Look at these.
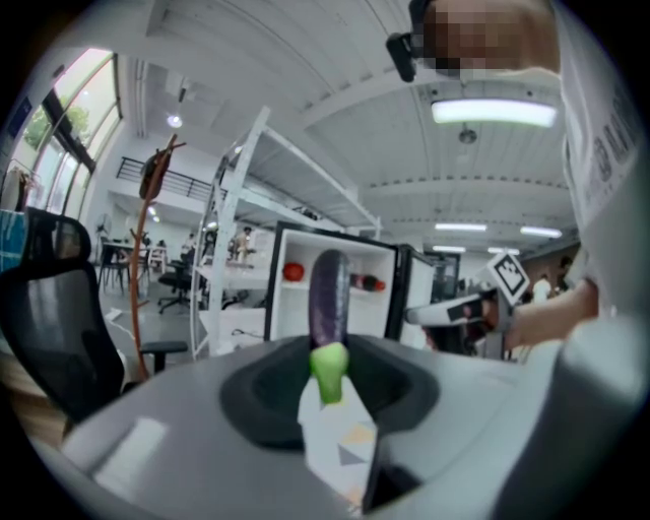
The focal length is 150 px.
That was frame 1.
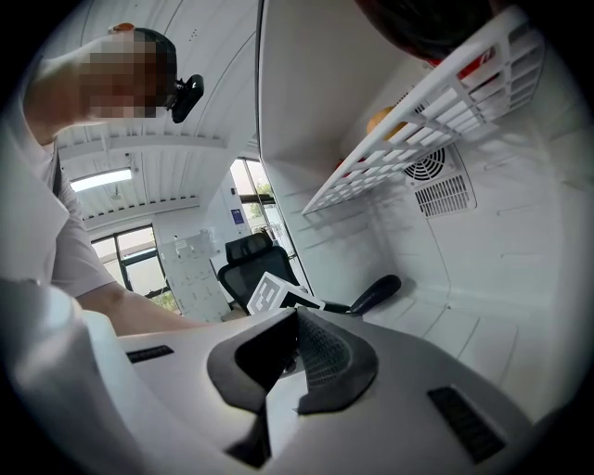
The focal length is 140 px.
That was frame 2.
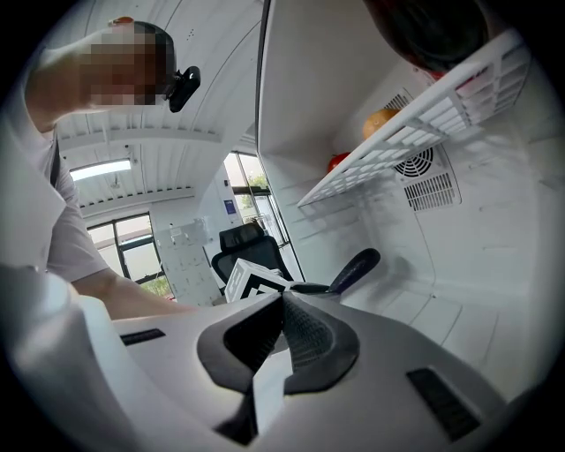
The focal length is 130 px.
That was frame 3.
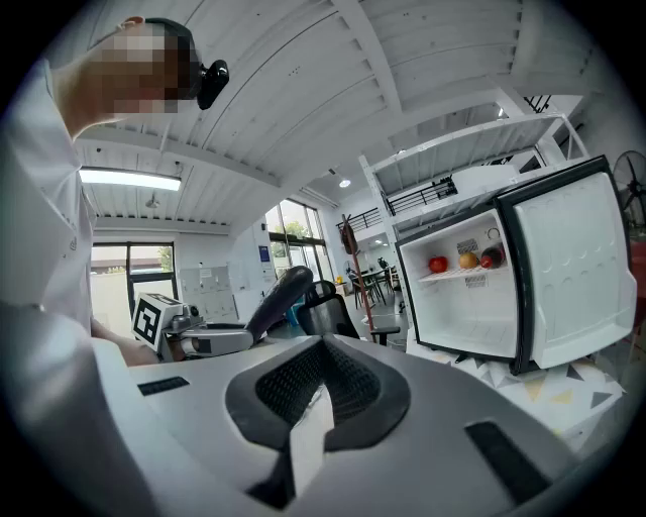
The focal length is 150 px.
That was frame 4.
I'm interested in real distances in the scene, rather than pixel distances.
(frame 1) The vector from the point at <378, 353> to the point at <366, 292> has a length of 0.47 metres.
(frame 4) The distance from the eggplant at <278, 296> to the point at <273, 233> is 4.63 metres.
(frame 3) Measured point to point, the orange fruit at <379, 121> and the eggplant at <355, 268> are 0.24 metres apart.
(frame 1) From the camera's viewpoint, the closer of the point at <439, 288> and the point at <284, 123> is the point at <284, 123>.
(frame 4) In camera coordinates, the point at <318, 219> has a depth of 6.59 metres.
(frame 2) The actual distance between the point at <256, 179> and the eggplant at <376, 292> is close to 5.26 metres.
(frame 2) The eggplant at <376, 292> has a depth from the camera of 0.25 metres.
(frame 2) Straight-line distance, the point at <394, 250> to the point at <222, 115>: 2.33 metres.
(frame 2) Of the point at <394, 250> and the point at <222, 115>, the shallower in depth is the point at <394, 250>.
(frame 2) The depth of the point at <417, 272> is 0.24 metres.
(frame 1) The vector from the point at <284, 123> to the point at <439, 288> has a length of 6.64 metres.
